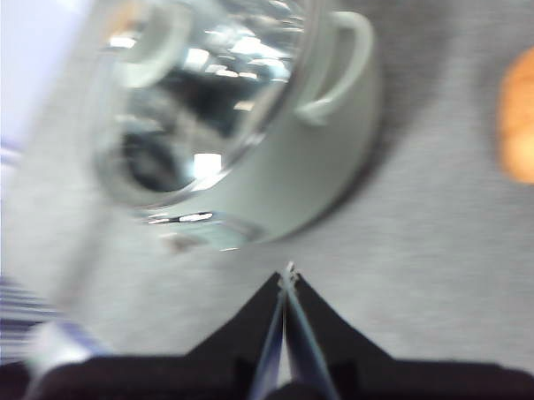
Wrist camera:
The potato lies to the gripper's right.
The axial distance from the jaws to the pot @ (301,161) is sixteen centimetres.
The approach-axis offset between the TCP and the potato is thirteen centimetres.
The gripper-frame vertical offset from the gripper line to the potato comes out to four centimetres up.
